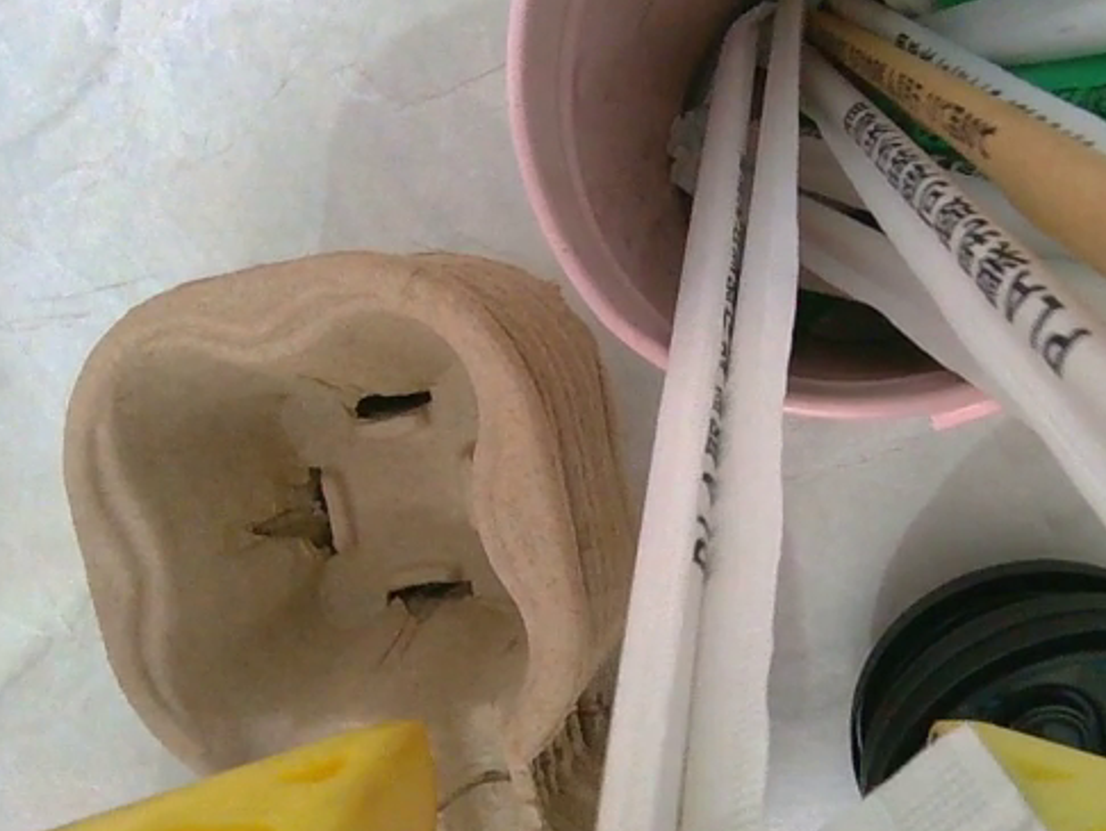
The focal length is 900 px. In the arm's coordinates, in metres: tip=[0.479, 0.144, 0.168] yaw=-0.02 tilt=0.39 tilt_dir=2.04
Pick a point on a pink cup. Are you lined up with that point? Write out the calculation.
Pink cup: at (567, 158)
Spot straight below the gripper: (779, 495)
Gap right in the picture: about -0.025 m
Gap up in the picture: about 0.071 m
Picture right, in the arm's axes = (cos(yaw), sin(yaw)) = (cos(-0.02), sin(-0.02)) = (1.000, -0.020)
Picture up, in the arm's axes = (-sin(yaw), cos(yaw)) = (0.020, 1.000)
Move = gap right * picture right + gap up * picture up = -0.025 * (1.000, -0.020) + 0.071 * (0.020, 1.000) = (-0.024, 0.071) m
Goal = tip + move = (0.479, 0.144) + (-0.024, 0.071) = (0.455, 0.215) m
Length of the move = sqrt((-0.024)^2 + 0.071^2) = 0.075 m
Lined up (within 0.02 m)? 0.075 >= 0.02, so no
